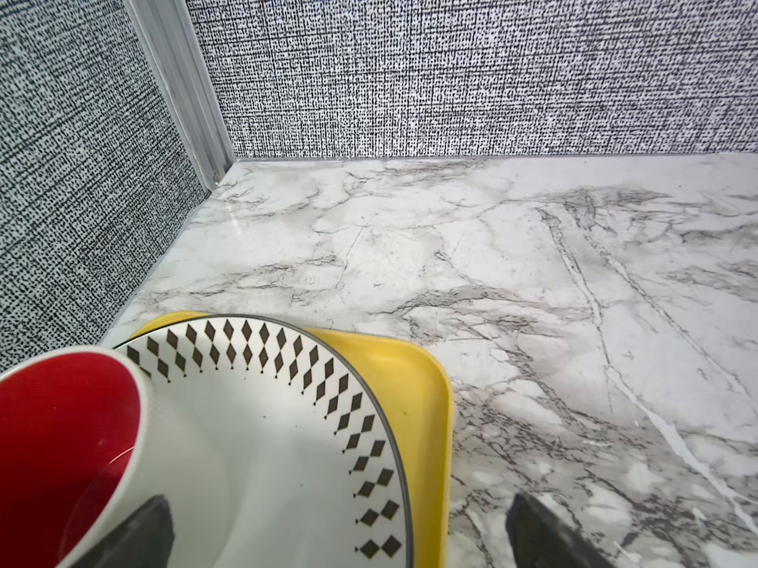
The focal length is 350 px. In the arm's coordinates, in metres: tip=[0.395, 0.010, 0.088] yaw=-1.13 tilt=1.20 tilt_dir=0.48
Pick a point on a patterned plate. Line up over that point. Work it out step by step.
Patterned plate: at (284, 428)
Spot straight below the gripper: (351, 555)
Offset right in the image ≈ -0.034 m
Offset up in the image ≈ 0.055 m
Image right, in the arm's axes = (cos(yaw), sin(yaw)) = (cos(-1.13), sin(-1.13)) = (0.427, -0.904)
Image up, in the arm's axes = (-sin(yaw), cos(yaw)) = (0.904, 0.427)
Move = offset right * image right + offset up * image up = -0.034 * (0.427, -0.904) + 0.055 * (0.904, 0.427) = (0.035, 0.054) m
New position = tip + move = (0.395, 0.010) + (0.035, 0.054) = (0.430, 0.064) m
Distance to move = sqrt(0.035^2 + 0.054^2) = 0.064 m
Lined up before the move (within 0.02 m)? 0.064 >= 0.02, so no
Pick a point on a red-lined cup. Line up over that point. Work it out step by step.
Red-lined cup: at (5, 483)
Spot straight below the gripper: (351, 555)
Offset right in the image ≈ -0.127 m
Offset up in the image ≈ 0.017 m
Image right, in the arm's axes = (cos(yaw), sin(yaw)) = (cos(-1.13), sin(-1.13)) = (0.427, -0.904)
Image up, in the arm's axes = (-sin(yaw), cos(yaw)) = (0.904, 0.427)
Move = offset right * image right + offset up * image up = -0.127 * (0.427, -0.904) + 0.017 * (0.904, 0.427) = (-0.039, 0.122) m
New position = tip + move = (0.395, 0.010) + (-0.039, 0.122) = (0.356, 0.132) m
Distance to move = sqrt((-0.039)^2 + 0.122^2) = 0.128 m
Lined up before the move (within 0.02 m)? 0.128 >= 0.02, so no
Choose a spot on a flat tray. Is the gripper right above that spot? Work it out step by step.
Flat tray: at (424, 386)
Spot straight below the gripper: (351, 555)
Offset right in the image ≈ 0.044 m
Offset up in the image ≈ 0.079 m
Image right, in the arm's axes = (cos(yaw), sin(yaw)) = (cos(-1.13), sin(-1.13)) = (0.427, -0.904)
Image up, in the arm's axes = (-sin(yaw), cos(yaw)) = (0.904, 0.427)
Move = offset right * image right + offset up * image up = 0.044 * (0.427, -0.904) + 0.079 * (0.904, 0.427) = (0.090, -0.006) m
New position = tip + move = (0.395, 0.010) + (0.090, -0.006) = (0.485, 0.004) m
Distance to move = sqrt(0.090^2 + (-0.006)^2) = 0.090 m
Lined up (within 0.02 m)? 0.090 >= 0.02, so no
